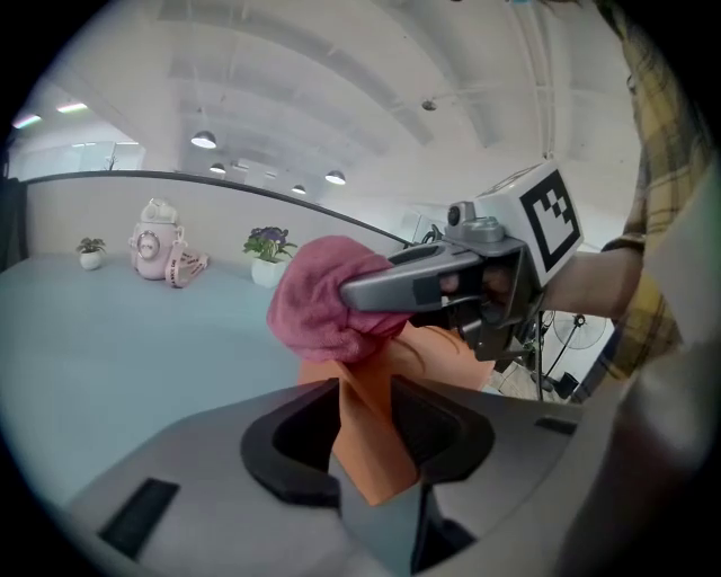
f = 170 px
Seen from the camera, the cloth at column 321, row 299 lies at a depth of 0.13 m.
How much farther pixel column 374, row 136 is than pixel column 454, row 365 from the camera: 2.90 m.
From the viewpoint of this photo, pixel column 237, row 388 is 0.14 m away.
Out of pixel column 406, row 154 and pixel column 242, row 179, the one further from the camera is pixel column 242, row 179.
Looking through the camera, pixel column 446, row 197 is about 2.90 m away.
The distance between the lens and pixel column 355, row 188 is 4.45 m.
